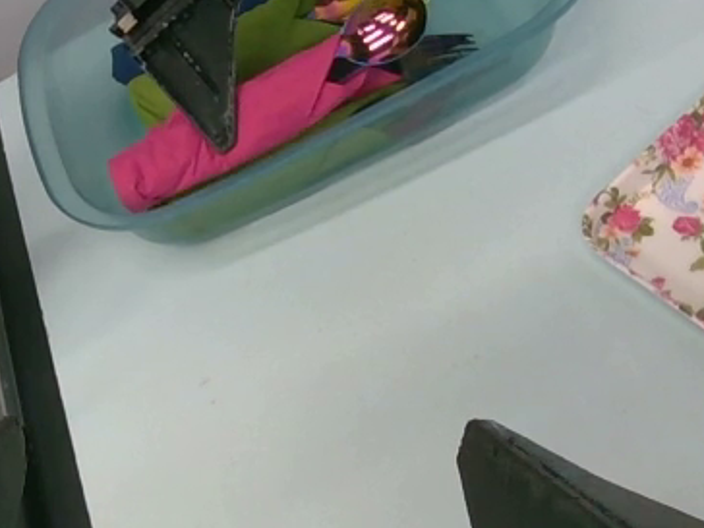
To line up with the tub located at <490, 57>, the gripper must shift right.
